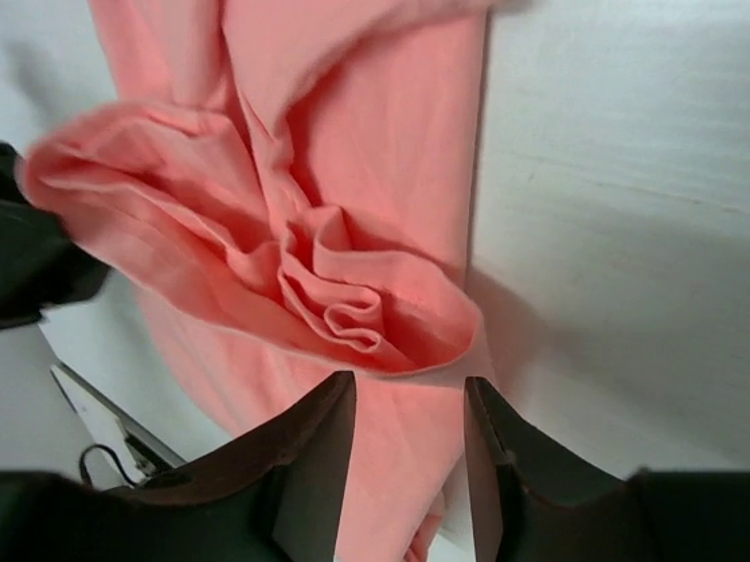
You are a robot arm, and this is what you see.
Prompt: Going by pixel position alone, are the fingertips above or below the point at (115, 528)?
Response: Above

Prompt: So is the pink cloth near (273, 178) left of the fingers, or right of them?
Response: Left

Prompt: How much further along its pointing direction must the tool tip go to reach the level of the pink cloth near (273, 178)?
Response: 3.3 in

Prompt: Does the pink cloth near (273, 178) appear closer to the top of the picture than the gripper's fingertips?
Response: Yes

